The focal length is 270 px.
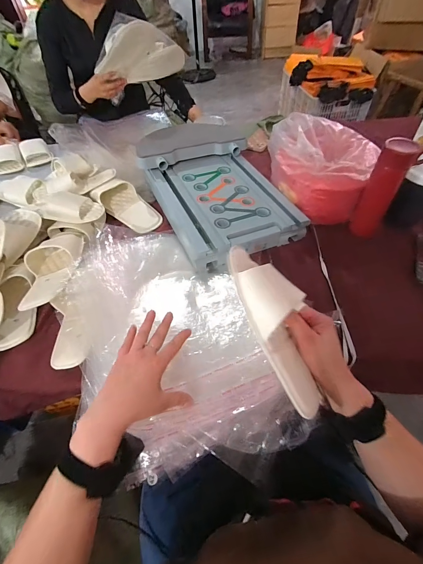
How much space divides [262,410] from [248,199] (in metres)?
0.510

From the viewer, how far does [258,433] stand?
402mm

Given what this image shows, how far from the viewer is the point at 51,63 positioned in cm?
114.4

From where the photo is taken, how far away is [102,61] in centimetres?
92.8

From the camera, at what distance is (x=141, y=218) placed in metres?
0.800

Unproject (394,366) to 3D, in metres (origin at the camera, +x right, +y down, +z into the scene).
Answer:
(0.401, 0.184, 0.598)

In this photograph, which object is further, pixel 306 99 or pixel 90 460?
pixel 306 99

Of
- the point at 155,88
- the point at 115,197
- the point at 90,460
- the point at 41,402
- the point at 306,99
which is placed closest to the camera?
the point at 90,460

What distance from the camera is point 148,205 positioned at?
82.4 cm

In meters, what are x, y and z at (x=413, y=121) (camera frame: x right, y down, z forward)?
(0.751, -0.597, 1.017)

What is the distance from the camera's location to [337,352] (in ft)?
1.224

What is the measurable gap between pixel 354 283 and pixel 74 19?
1400mm

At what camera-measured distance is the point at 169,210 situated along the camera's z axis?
716 millimetres

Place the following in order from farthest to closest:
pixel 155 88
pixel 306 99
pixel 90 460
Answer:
pixel 306 99
pixel 155 88
pixel 90 460

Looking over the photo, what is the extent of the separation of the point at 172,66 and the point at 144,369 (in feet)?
3.701

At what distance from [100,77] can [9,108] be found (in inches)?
27.03

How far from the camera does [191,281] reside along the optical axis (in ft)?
1.938

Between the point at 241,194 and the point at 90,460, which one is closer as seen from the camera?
the point at 90,460

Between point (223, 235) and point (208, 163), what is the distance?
0.344 metres

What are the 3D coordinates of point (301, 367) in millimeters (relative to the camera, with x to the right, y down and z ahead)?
(121, 114, 368)

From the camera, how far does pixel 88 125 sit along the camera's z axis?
1.110 metres

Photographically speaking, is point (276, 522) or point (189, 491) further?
point (189, 491)

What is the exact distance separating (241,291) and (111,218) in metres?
0.608
